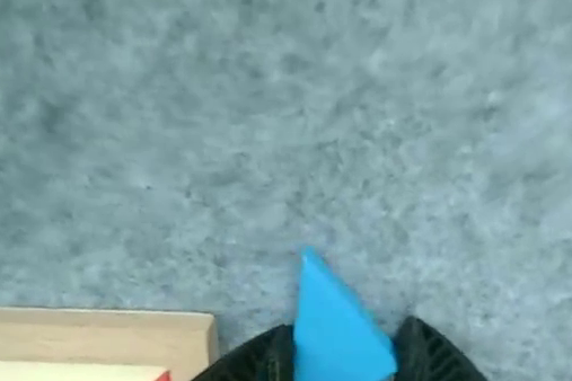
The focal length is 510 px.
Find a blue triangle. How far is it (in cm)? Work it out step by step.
Location: (335, 340)
Edges: (294, 341), (393, 352)
Apparent size = √((393 − 294)² + (352 − 341)²) = 100 px
Physical size ≈ 2.2 cm
Distance from the camera = focal length × physical size / apparent size = 510 × 2.2 / 100 = 11.2 cm
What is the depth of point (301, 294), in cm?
10.6
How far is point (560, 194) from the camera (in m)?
0.101
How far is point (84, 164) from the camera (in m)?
0.101
